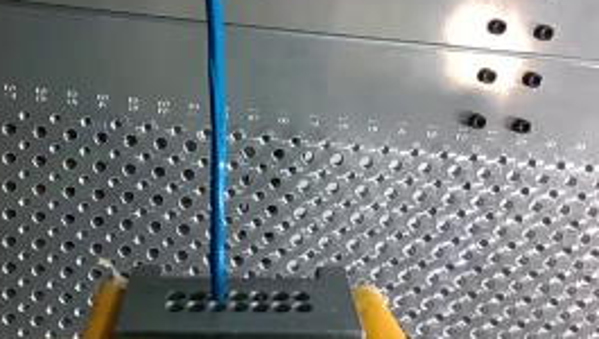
For this image, determine the depth of the spot at column 487, row 84. A rough figure will do. Spell it out. -> forty-six centimetres
How far from the camera would you say the spot at column 356, row 10 is? A rough figure will do. Spell it out. -> forty-four centimetres
Range to the spot at column 462, row 195? A rough figure will do. Spell it out. -> forty-eight centimetres
How far apart are the spot at column 193, row 132 and the spot at column 168, row 224 in real space, point to point? A rough figure will do. Spell it out. -> seven centimetres
Would you say the spot at column 193, row 132 lies more than 60 centimetres from where the camera is? True or false? -> false
Please tell me the depth of the spot at column 335, row 150 as seen from the camera. A rough figure will do. Spell it out. -> forty-six centimetres
